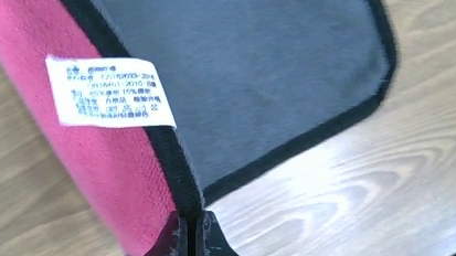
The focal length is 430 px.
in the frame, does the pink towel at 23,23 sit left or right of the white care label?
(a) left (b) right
(a) left
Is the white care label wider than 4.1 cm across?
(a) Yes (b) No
(b) No
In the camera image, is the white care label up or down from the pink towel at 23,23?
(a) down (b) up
(a) down
